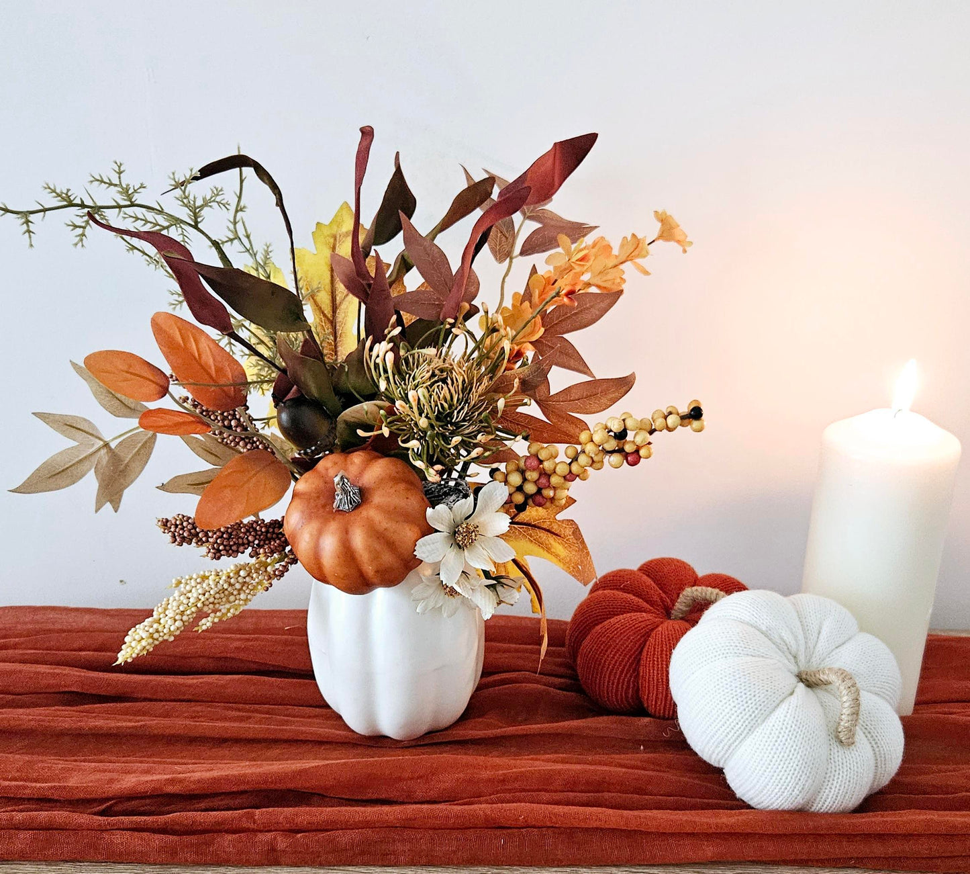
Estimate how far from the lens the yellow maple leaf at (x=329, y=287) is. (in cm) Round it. Approx. 63 cm.
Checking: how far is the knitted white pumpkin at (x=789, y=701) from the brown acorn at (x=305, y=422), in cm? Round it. Approx. 26 cm.
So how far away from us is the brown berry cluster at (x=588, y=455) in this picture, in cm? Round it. Approx. 59 cm.
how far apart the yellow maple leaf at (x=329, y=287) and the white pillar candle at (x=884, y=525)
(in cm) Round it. Approx. 31 cm.
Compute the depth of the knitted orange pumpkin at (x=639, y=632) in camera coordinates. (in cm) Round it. Approx. 68 cm.
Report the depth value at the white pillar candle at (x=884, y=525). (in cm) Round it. Approx. 66 cm.
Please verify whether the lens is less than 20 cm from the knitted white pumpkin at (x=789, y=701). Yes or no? No.
